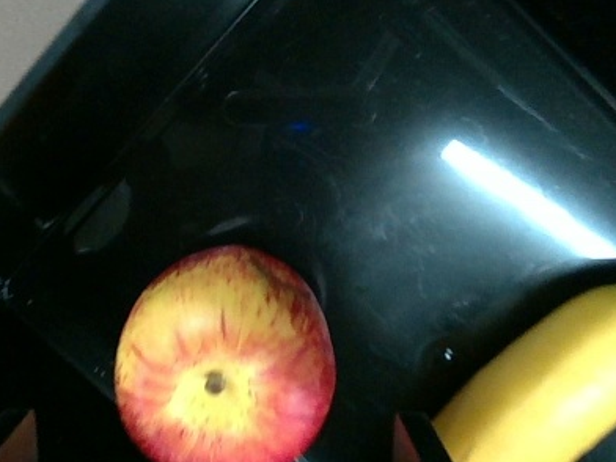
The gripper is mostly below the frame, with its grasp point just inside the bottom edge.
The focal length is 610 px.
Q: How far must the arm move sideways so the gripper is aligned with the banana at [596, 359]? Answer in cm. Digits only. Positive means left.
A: -12.3
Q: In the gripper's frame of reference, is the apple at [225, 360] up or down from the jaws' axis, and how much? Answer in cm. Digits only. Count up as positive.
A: 2.1
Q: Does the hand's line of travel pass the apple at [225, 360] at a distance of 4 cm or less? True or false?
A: true
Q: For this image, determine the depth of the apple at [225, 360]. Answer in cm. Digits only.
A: 17.3
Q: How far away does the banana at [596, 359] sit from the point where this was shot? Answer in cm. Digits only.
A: 19.8
